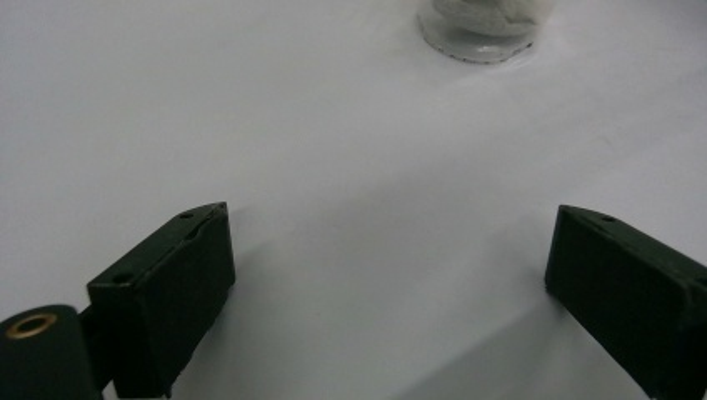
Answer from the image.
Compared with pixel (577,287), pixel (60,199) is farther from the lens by 3 cm.
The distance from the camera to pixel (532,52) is 14 cm.
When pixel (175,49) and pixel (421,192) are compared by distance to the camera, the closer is pixel (421,192).
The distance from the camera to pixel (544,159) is 12 cm.
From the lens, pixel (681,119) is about 13 cm away.
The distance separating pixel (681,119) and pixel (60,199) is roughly 21 cm.
